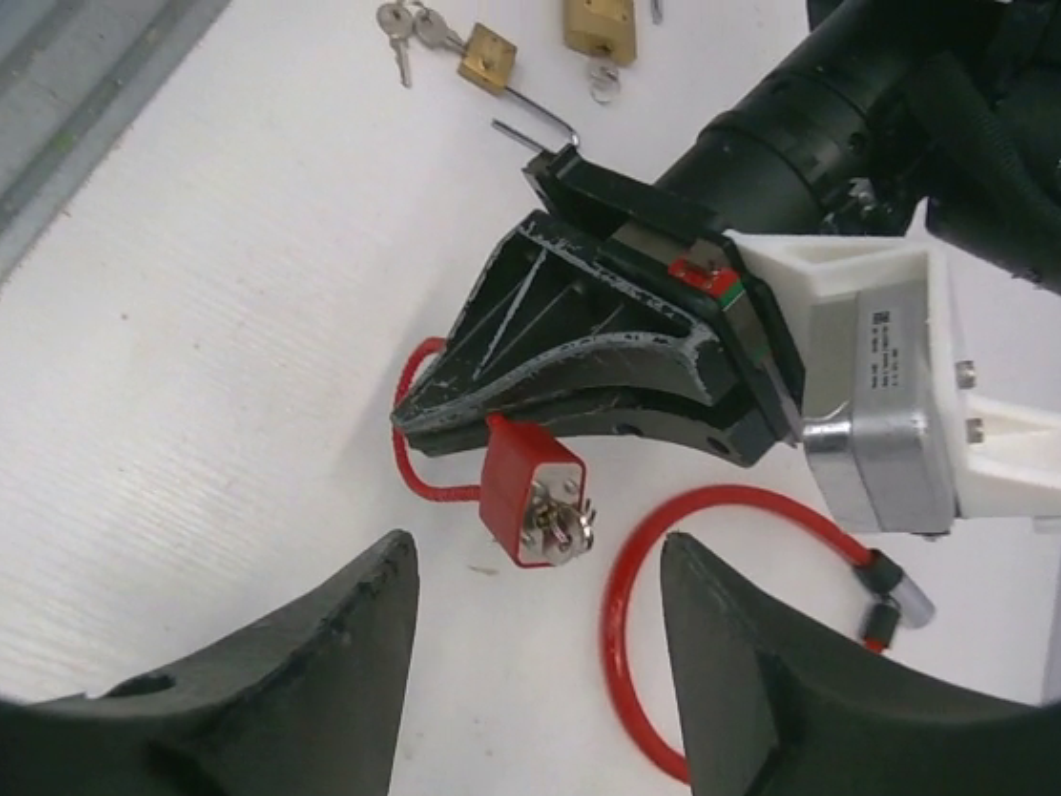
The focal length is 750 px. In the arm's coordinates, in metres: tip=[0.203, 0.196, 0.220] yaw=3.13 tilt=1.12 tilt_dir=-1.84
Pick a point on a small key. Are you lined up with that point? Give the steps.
Small key: at (399, 29)
Spot straight below the gripper: (328, 574)
Gap right in the image ≈ 0.021 m
Gap up in the image ≈ 0.281 m
Image right, in the arm's axes = (cos(yaw), sin(yaw)) = (cos(3.13), sin(3.13)) = (-1.000, 0.012)
Image up, in the arm's axes = (-sin(yaw), cos(yaw)) = (-0.012, -1.000)
Move = gap right × image right + gap up × image up = 0.021 × (-1.000, 0.012) + 0.281 × (-0.012, -1.000) = (-0.024, -0.281) m
Target = tip + move = (0.203, 0.196) + (-0.024, -0.281) = (0.179, -0.085) m
Distance to move = √((-0.024)² + (-0.281)²) = 0.282 m
Lined up (within 0.02 m)? 0.282 ≥ 0.02, so no
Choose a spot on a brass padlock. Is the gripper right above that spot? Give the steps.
Brass padlock: at (598, 27)
Spot straight below the gripper: (328, 574)
Gap right in the image ≈ 0.134 m
Gap up in the image ≈ 0.318 m
Image right, in the arm's axes = (cos(yaw), sin(yaw)) = (cos(3.13), sin(3.13)) = (-1.000, 0.012)
Image up, in the arm's axes = (-sin(yaw), cos(yaw)) = (-0.012, -1.000)
Move = gap right × image right + gap up × image up = 0.134 × (-1.000, 0.012) + 0.318 × (-0.012, -1.000) = (-0.138, -0.316) m
Target = tip + move = (0.203, 0.196) + (-0.138, -0.316) = (0.065, -0.120) m
Distance to move = √((-0.138)² + (-0.316)²) = 0.345 m
Lined up (within 0.02 m)? 0.345 ≥ 0.02, so no
